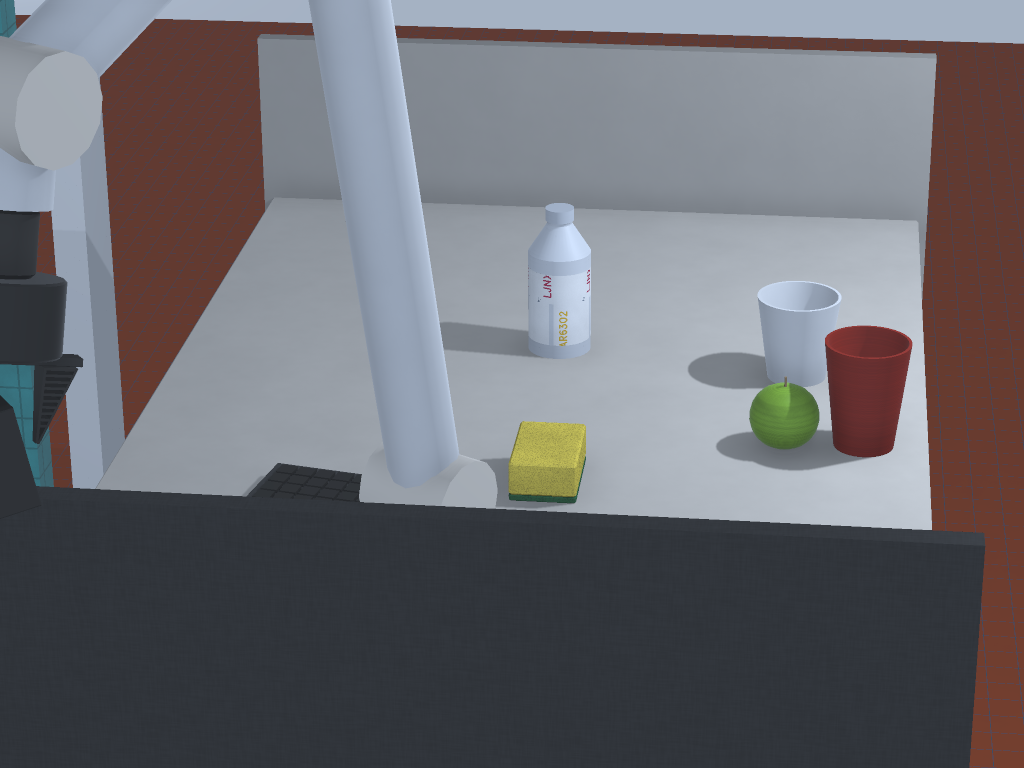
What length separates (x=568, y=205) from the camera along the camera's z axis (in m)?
2.793

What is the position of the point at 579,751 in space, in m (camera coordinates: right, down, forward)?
(0.049, 0.266, 1.939)

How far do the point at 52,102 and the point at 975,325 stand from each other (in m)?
3.722

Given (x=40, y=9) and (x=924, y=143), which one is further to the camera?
(x=924, y=143)

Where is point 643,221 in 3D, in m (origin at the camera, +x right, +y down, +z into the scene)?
(0.157, -0.194, 3.205)

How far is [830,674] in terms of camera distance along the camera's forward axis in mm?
1889

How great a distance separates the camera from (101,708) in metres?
1.974

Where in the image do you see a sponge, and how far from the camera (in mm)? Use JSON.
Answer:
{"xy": [547, 462], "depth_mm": 2492}

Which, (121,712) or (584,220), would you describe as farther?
(584,220)

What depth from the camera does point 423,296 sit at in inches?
82.28

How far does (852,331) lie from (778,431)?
12.7cm

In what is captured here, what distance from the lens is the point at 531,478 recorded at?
8.185 ft

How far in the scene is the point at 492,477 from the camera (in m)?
2.206

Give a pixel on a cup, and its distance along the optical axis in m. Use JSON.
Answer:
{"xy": [797, 329], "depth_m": 2.711}

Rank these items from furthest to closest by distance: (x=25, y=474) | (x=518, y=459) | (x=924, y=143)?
(x=924, y=143) → (x=518, y=459) → (x=25, y=474)

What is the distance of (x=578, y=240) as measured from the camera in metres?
2.788

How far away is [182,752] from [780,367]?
96.4cm

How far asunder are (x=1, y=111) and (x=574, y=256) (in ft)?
3.742

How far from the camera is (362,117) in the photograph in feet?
6.551
